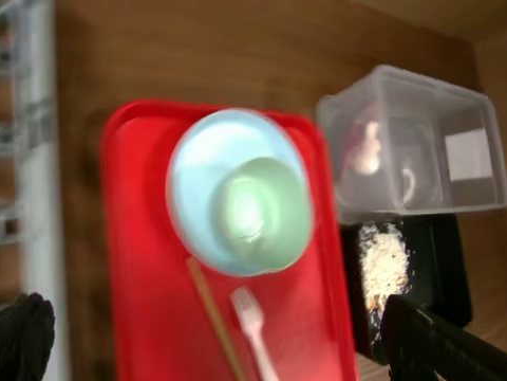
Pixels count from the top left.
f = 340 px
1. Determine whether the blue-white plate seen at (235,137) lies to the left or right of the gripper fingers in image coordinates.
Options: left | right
right
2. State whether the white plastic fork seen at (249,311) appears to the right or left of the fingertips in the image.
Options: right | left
right
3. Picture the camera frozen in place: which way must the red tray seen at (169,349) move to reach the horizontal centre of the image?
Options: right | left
right
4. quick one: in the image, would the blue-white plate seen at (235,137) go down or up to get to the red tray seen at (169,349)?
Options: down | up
down
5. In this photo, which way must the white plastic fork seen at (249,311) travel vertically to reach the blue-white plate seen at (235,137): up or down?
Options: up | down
up
